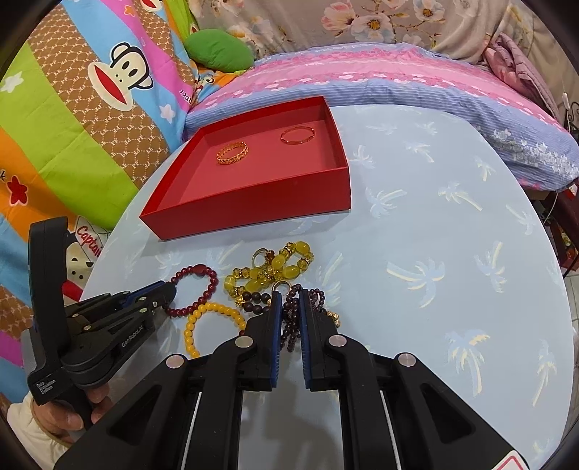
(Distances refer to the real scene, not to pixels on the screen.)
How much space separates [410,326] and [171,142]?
604mm

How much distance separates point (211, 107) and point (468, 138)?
0.592 m

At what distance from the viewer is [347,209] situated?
0.701 ft

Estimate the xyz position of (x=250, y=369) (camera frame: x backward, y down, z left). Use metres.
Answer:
(-0.062, 0.040, 0.013)

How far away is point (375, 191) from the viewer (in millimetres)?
223

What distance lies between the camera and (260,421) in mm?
123

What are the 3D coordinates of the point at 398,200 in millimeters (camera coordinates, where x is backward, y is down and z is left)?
(-208, -44, -110)

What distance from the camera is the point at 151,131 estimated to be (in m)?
0.401

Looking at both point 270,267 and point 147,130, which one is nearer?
point 270,267

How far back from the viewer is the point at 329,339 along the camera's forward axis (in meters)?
0.071

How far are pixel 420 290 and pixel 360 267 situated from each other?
0.054 m

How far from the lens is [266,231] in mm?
226

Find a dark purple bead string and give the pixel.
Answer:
(291,322)

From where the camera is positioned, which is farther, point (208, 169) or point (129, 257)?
point (208, 169)

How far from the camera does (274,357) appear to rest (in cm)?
6.6

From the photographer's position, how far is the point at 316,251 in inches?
7.79

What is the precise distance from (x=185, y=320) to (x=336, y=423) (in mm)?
158

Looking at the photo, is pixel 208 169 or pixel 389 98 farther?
pixel 389 98
